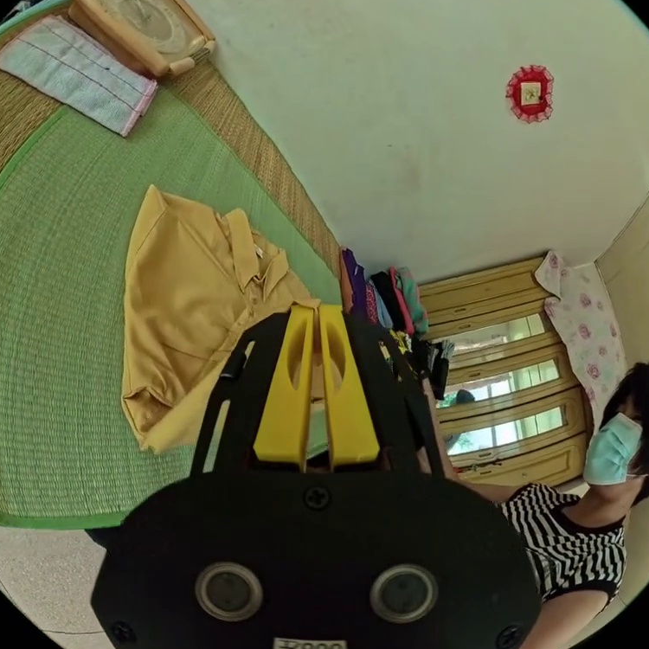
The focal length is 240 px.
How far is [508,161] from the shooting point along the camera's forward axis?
36.01 inches

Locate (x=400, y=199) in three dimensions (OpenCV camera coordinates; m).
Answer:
(0.432, -0.702, 1.221)

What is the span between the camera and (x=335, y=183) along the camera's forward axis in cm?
108.8

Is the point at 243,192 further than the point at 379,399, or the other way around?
the point at 243,192

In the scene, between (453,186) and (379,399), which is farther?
(453,186)

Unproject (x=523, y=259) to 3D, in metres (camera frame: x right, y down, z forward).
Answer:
(2.015, -0.633, 1.906)

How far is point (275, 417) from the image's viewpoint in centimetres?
7.2

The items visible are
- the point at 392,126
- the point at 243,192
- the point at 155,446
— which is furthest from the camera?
the point at 392,126

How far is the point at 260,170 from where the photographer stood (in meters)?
0.724

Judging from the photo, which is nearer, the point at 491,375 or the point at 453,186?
the point at 453,186

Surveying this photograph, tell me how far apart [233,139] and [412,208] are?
1.080 metres

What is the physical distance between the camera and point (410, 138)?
85.5 centimetres

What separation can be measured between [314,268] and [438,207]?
91.3 centimetres

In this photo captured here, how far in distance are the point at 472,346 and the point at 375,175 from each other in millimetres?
1674

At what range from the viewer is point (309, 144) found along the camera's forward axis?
86.7 cm

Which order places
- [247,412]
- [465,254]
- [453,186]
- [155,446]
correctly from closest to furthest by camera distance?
[247,412]
[155,446]
[453,186]
[465,254]

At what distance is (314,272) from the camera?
104.2cm

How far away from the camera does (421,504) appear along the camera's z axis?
0.152 feet

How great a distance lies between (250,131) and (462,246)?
171.4 cm

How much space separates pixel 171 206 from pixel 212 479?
459 millimetres

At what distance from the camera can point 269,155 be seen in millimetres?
798

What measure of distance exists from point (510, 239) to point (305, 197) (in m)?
1.757

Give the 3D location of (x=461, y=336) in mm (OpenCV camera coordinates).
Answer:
(1233, 113, 1981)
